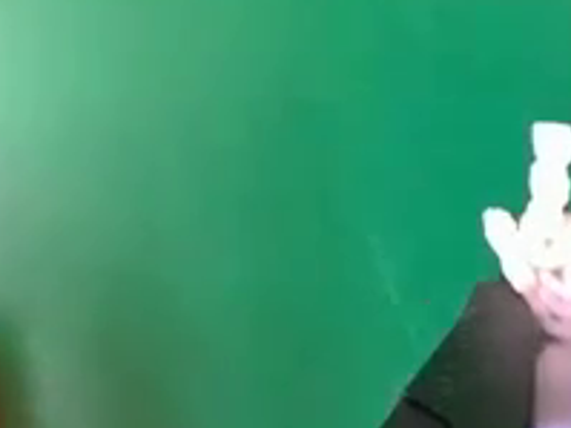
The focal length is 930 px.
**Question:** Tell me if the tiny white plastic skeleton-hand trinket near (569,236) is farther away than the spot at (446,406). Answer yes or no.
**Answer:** Yes

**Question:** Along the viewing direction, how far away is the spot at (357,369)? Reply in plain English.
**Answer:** The spot at (357,369) has a depth from the camera of 18.3 centimeters.

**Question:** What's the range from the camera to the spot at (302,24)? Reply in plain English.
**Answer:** The distance from the camera to the spot at (302,24) is 17.8 centimeters.

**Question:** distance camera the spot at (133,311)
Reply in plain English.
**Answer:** Measured from the camera, the spot at (133,311) is 20.3 centimeters away.

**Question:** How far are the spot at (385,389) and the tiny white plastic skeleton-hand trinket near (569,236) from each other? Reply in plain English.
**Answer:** Straight-line distance, the spot at (385,389) to the tiny white plastic skeleton-hand trinket near (569,236): 8.9 centimeters.

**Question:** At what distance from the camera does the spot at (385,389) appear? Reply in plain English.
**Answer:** From the lens, the spot at (385,389) is about 18.1 centimeters away.

